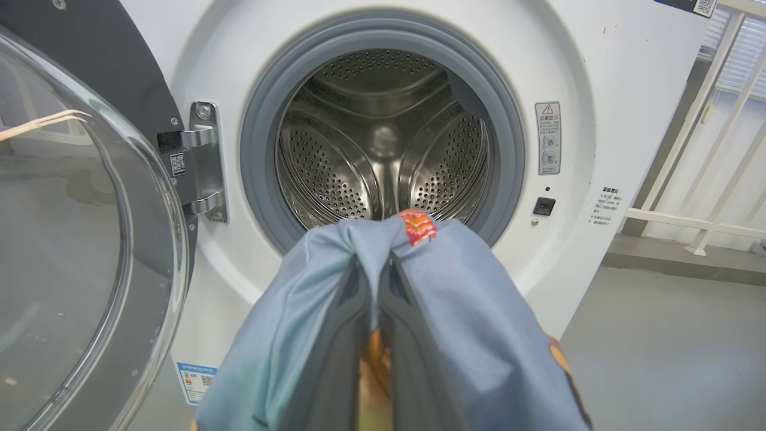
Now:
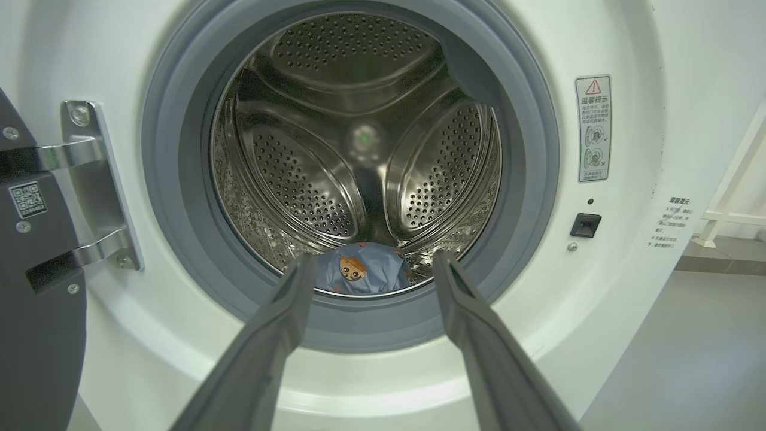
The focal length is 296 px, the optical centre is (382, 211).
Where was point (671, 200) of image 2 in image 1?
[604, 189]
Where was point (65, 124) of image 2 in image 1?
[192, 117]
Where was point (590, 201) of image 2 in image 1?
[547, 188]
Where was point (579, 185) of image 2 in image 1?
[539, 177]
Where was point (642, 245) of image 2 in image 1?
[584, 221]
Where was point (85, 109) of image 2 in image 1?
[208, 108]
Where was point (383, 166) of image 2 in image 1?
[397, 162]
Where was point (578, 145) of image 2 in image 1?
[537, 148]
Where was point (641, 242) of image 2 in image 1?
[583, 219]
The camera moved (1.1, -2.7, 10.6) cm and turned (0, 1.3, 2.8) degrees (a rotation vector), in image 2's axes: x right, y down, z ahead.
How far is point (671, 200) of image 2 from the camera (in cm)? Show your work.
In image 1: (604, 189)
Lens distortion: too large to triangulate
Depth by eye ≈ 22.7 cm
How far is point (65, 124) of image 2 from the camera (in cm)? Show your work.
In image 1: (192, 117)
Lens distortion: too large to triangulate
Depth by eye ≈ 19.4 cm
